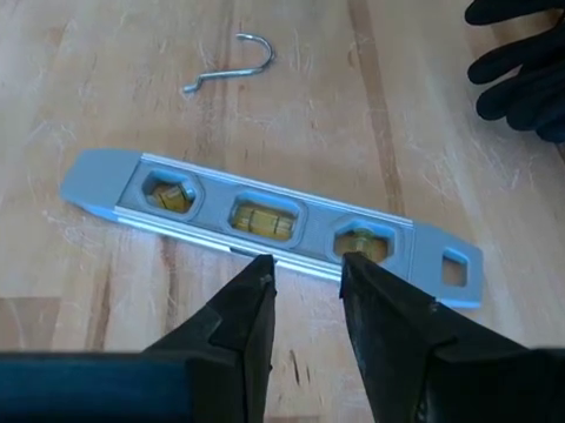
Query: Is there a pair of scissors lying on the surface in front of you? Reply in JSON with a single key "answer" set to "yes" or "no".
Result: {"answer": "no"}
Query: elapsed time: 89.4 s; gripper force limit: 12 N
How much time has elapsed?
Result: 89.4 s
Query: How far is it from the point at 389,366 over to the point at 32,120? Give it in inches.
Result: Roughly 10.3 inches.
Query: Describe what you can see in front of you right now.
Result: A grey spirit level with yellowish vials lies on a worn, scratched wooden surface, with a bent metal hook beyond it. My dark gripper fingers reach in from the bottom of the view. In the upper right there are black finger-like shapes that look like part of a glove or a gloved hand.
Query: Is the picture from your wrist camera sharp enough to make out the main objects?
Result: Yes, the main objects are clear enough to make out, though the image is slightly soft.
